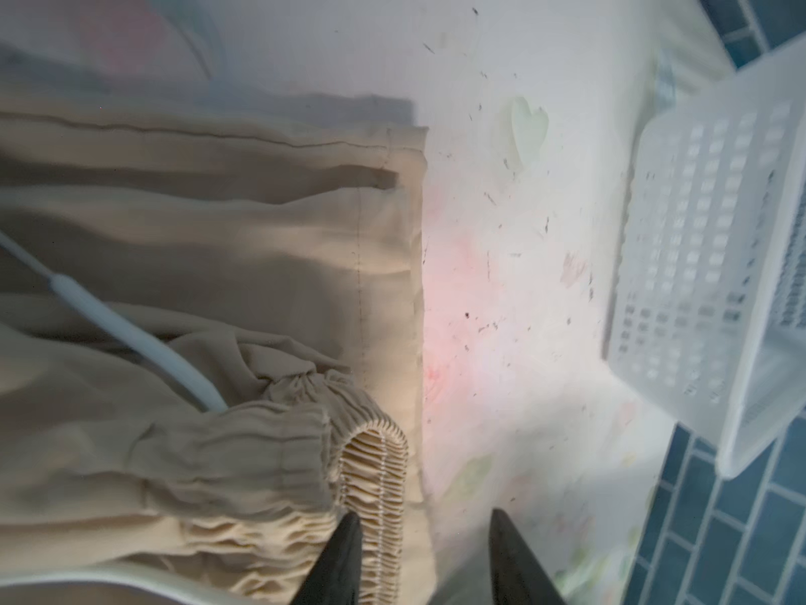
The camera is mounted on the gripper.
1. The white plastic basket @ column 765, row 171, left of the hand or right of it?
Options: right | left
right
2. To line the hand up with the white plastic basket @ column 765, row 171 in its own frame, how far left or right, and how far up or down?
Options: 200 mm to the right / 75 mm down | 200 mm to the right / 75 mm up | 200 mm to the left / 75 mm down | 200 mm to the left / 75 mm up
200 mm to the right / 75 mm up
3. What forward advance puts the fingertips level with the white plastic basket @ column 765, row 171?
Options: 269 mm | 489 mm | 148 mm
148 mm
